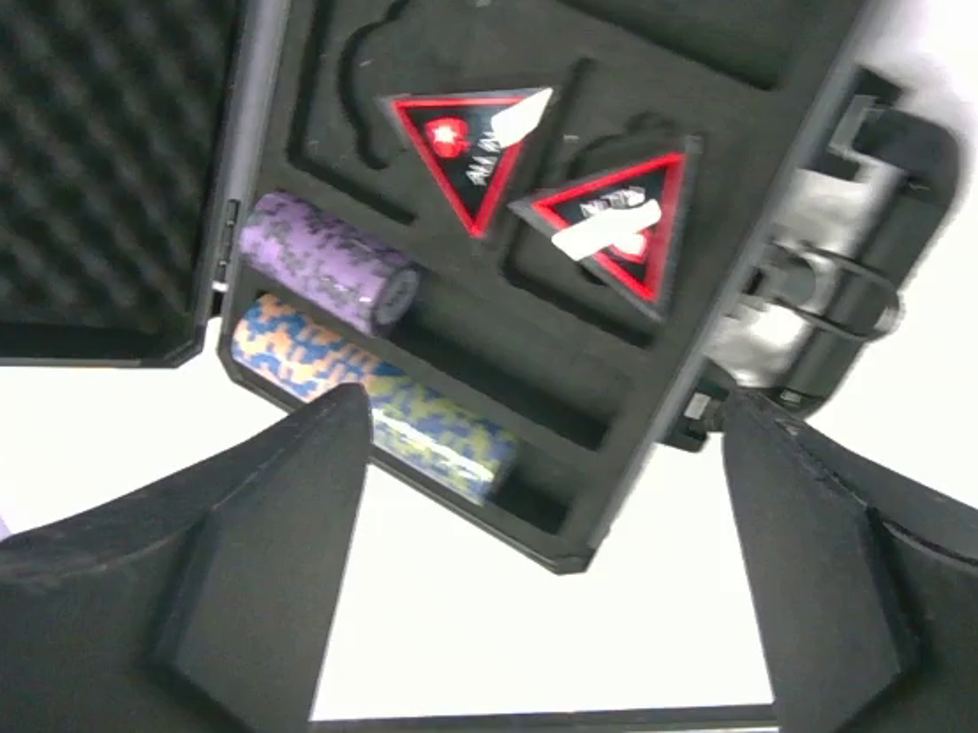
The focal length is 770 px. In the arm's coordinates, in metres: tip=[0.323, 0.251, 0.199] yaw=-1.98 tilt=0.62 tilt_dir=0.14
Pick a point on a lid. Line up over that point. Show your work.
Lid: at (50, 20)
Going straight down, the gripper lands at: (688, 232)
Offset right in the image ≈ -0.242 m
Offset up in the image ≈ 0.071 m
Image right, in the arm's axes = (cos(yaw), sin(yaw)) = (cos(-1.98), sin(-1.98)) = (-0.398, -0.917)
Image up, in the arm's axes = (-sin(yaw), cos(yaw)) = (0.917, -0.398)
Move = offset right * image right + offset up * image up = -0.242 * (-0.398, -0.917) + 0.071 * (0.917, -0.398) = (0.161, 0.194) m
New position = tip + move = (0.323, 0.251) + (0.161, 0.194) = (0.484, 0.445) m
Length of the move = sqrt(0.161^2 + 0.194^2) = 0.252 m
Lined up before the move (within 0.02 m)? 0.252 >= 0.02, so no
